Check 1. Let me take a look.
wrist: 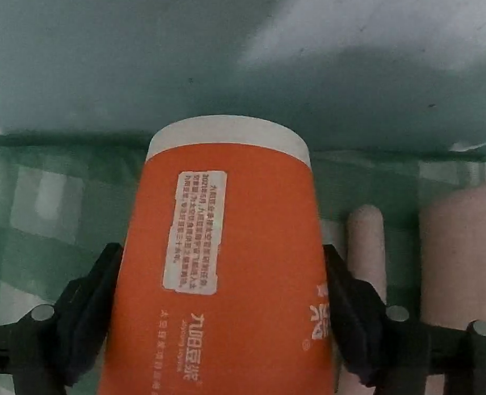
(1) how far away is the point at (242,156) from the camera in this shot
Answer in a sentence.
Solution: The z-distance from the camera to the point at (242,156) is 3.5 inches.
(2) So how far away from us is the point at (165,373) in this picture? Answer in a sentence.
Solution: The point at (165,373) appears at a camera distance of 2.7 inches.
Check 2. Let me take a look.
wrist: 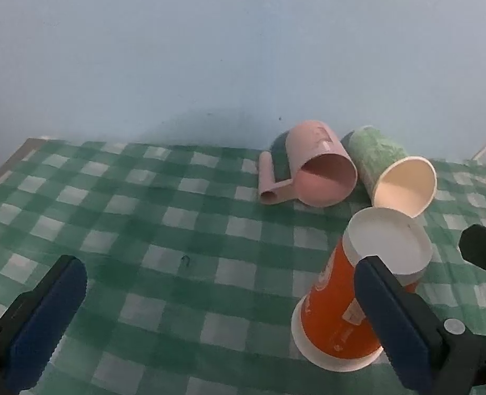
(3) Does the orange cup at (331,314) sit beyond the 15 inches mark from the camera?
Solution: no
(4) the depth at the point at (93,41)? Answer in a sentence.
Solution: The point at (93,41) lies at roughly 13.9 inches from the camera.
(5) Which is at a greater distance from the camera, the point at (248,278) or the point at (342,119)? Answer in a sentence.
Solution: Of the point at (248,278) and the point at (342,119), the camera is farther from the point at (342,119).
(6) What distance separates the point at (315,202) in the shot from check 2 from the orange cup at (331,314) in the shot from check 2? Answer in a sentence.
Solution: The orange cup at (331,314) in the shot from check 2 lies at a distance from the point at (315,202) in the shot from check 2 of about 7.4 inches.
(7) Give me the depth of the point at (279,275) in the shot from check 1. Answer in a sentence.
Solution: The depth of the point at (279,275) in the shot from check 1 is 3.2 inches.
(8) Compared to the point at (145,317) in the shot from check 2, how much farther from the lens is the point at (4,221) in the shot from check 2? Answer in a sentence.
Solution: With the point at (145,317) in the shot from check 2 set to zero depth, the point at (4,221) in the shot from check 2 sits at 1.9 inches.
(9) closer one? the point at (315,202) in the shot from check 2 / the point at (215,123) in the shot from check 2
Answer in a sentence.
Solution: Of the point at (315,202) in the shot from check 2 and the point at (215,123) in the shot from check 2, the shallower in depth is the point at (315,202) in the shot from check 2.
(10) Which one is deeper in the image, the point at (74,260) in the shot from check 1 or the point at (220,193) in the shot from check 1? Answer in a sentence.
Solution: Out of the point at (220,193) in the shot from check 1 and the point at (74,260) in the shot from check 1, the one further from the camera is the point at (74,260) in the shot from check 1.
